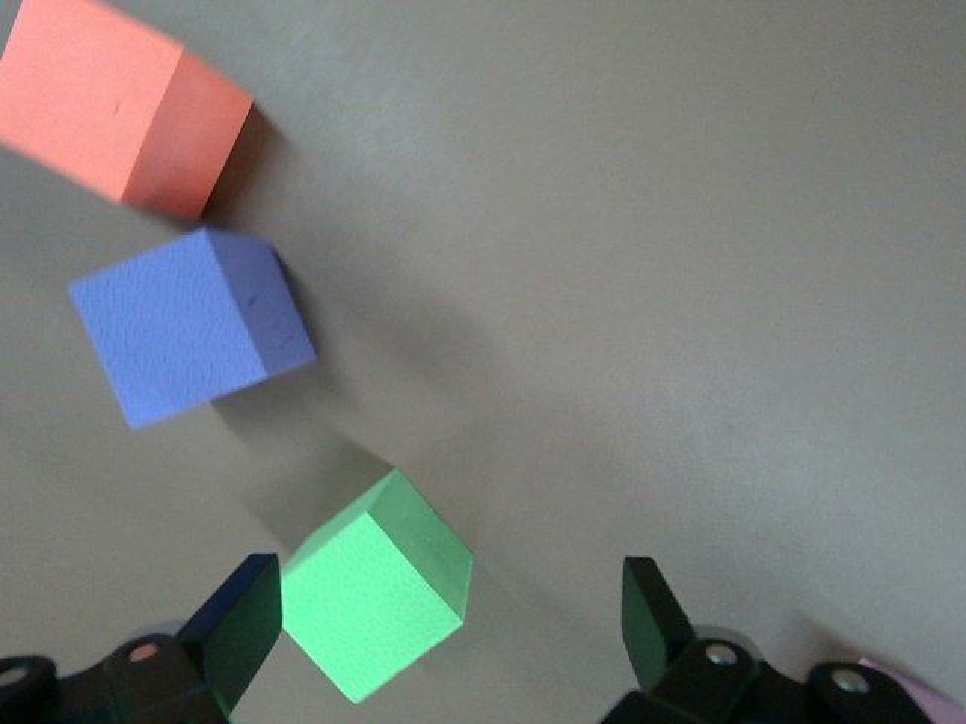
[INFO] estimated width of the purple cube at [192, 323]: 8.2 cm.
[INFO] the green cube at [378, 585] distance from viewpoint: 23.2 cm.
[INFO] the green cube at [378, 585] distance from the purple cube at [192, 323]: 12.5 cm.
